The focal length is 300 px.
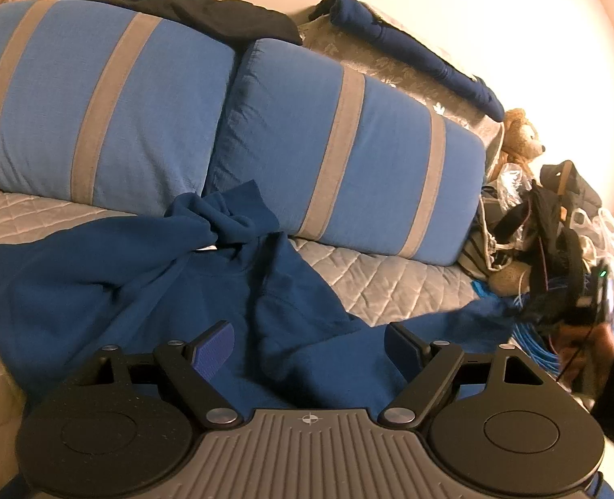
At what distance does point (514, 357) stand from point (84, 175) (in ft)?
1.584

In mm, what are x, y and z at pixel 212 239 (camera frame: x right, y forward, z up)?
(-112, 341, 13)

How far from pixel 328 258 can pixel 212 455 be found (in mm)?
462

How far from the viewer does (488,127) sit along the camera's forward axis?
0.687 m

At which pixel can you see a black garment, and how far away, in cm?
(215, 13), 38.1 cm

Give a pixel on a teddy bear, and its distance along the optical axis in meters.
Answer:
[518, 133], 0.777 meters

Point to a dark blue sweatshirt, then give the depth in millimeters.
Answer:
(142, 287), 246 millimeters

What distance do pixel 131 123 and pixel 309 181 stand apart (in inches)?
11.26

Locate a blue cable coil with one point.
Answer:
(534, 352)

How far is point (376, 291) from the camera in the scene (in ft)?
1.535

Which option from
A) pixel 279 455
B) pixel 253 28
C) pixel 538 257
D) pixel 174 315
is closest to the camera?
pixel 279 455

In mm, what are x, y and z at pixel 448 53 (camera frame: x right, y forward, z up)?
(329, 537, 465)

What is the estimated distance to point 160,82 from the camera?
34.2 cm

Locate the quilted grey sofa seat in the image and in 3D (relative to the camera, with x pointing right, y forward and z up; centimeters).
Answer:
[393,284], at (14.5, 48.7, -5.7)

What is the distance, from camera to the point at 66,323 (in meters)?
0.178

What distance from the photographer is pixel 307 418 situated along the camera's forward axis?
0.059m

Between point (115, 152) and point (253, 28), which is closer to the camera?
point (115, 152)

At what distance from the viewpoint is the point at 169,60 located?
0.341 m

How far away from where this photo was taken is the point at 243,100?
40.5cm

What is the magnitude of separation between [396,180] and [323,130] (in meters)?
0.165

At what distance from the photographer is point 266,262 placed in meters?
0.384

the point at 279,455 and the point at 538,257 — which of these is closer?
the point at 279,455
